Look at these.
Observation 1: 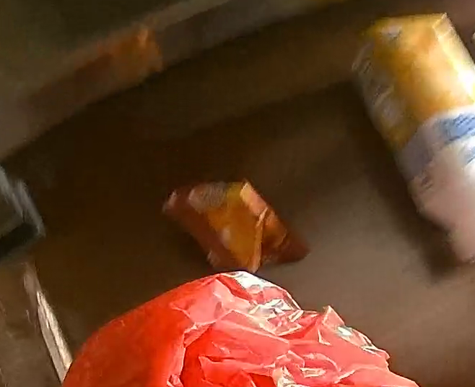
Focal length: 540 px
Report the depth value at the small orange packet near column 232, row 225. 250 mm
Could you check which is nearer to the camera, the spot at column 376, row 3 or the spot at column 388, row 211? the spot at column 388, row 211
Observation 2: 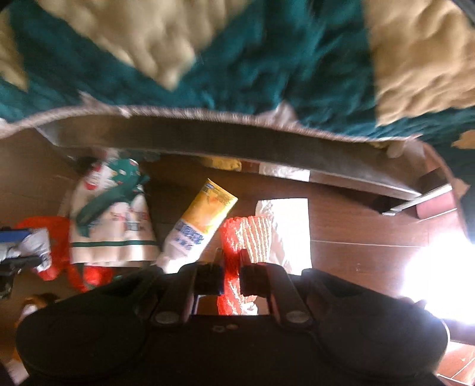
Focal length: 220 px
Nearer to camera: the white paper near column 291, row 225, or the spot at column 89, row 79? the spot at column 89, row 79
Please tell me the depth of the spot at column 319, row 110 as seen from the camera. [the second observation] 125 mm
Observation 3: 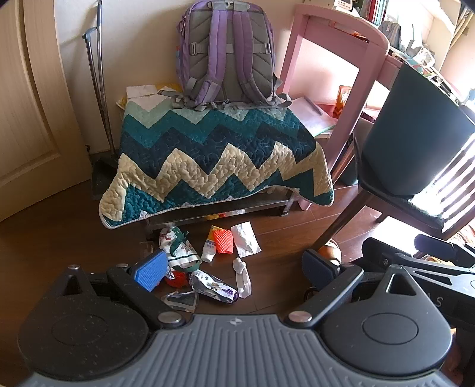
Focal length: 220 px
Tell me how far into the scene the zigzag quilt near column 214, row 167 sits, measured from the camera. 580 mm
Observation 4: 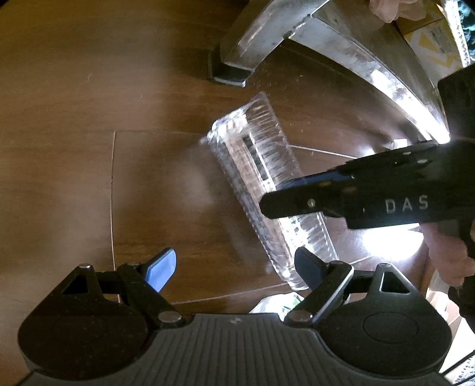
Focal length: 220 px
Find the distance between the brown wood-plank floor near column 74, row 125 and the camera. 141 mm
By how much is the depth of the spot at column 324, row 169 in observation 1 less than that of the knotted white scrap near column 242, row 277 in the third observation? 475 mm
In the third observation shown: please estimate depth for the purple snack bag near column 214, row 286 685 mm
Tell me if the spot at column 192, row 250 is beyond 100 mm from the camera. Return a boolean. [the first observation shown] true
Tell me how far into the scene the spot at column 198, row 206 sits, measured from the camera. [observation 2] 289 mm
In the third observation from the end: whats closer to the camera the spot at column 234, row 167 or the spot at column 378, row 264 the spot at column 234, row 167
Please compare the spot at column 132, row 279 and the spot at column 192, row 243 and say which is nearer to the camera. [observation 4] the spot at column 132, row 279
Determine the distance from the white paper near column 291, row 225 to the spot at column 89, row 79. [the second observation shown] 296 mm
